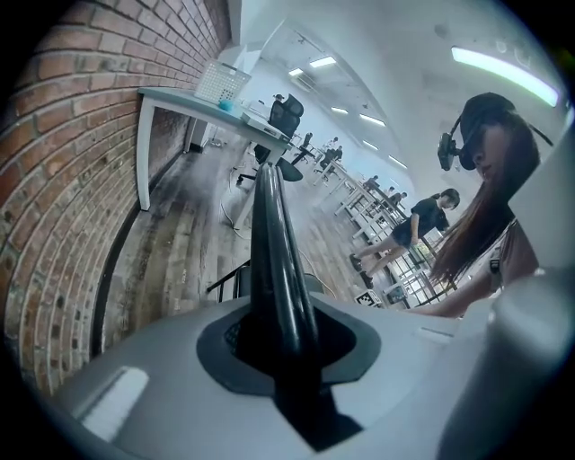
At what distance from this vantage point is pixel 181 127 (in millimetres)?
981

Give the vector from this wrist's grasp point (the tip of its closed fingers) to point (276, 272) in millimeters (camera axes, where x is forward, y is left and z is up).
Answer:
(-23, 15, 22)

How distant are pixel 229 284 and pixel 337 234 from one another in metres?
1.841

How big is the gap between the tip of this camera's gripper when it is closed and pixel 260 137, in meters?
0.688

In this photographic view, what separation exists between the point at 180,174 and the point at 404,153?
14.038ft

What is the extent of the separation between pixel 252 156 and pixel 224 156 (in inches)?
28.42

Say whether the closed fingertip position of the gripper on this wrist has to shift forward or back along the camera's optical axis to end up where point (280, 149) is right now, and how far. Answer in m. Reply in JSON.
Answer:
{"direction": "forward", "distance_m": 0.559}

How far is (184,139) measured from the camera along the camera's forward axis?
1231 mm

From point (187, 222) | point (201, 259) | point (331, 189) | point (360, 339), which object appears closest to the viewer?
point (360, 339)

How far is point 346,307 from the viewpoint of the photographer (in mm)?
80

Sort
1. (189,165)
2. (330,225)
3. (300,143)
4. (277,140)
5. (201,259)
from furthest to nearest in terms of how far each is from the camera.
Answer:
1. (300,143)
2. (330,225)
3. (189,165)
4. (201,259)
5. (277,140)

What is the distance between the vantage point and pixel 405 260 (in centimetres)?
235.7

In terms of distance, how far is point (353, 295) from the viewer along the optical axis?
1.324 meters

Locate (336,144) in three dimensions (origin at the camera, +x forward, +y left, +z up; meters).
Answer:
(4.595, -1.916, 3.129)

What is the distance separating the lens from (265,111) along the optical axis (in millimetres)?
3087

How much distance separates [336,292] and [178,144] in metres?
2.259

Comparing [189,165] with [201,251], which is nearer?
[201,251]

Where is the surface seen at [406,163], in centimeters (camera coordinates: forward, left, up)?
(264.7, -311.0, 161.8)

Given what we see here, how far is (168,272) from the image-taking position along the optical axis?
57.8 centimetres

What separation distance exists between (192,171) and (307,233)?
149.5 centimetres

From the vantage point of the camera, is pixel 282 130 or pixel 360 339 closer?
pixel 360 339

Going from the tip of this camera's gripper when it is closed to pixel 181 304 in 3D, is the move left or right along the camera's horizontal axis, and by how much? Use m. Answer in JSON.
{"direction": "left", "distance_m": 0.539}

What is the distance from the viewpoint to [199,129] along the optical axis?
1.299 m

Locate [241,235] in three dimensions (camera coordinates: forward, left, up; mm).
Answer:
(1056, 366, -85)

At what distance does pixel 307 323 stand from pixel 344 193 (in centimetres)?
489.1

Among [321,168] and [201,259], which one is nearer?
[201,259]

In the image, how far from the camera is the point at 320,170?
187.02 inches
